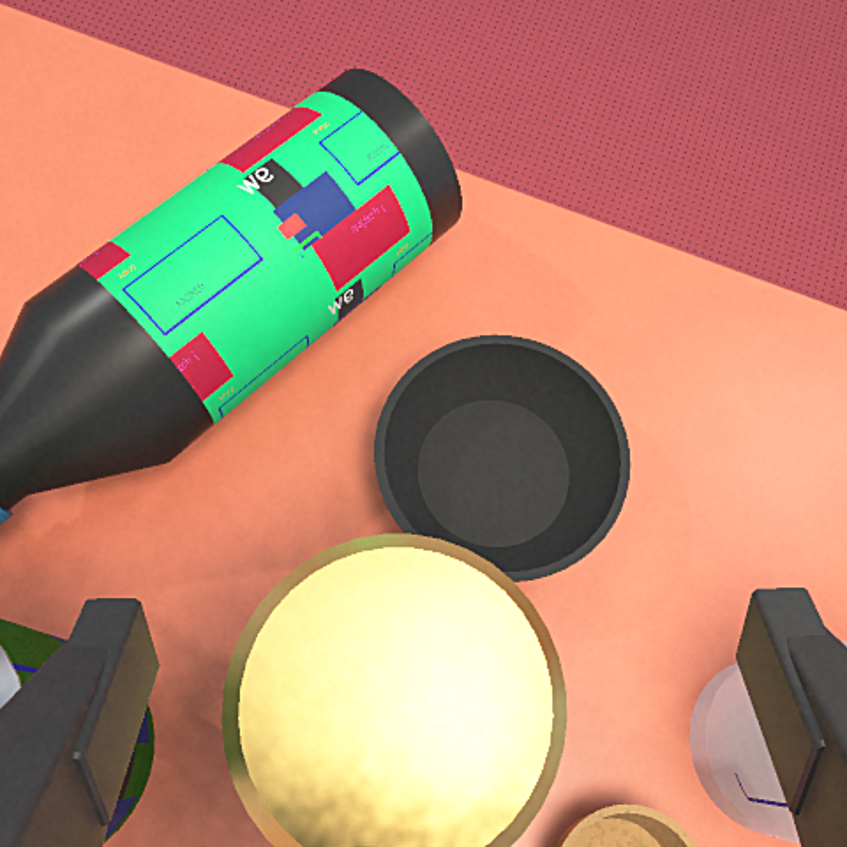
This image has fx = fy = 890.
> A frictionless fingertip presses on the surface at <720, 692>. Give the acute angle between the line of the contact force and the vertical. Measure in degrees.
90
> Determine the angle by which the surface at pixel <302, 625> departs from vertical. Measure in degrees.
90
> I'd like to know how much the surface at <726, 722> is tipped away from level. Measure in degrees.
90
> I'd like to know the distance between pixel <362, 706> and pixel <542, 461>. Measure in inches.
5.9
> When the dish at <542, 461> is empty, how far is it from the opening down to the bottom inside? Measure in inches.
0.9
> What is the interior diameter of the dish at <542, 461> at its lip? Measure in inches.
3.1
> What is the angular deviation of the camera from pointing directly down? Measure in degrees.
20
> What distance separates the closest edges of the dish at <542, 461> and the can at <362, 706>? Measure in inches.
0.4
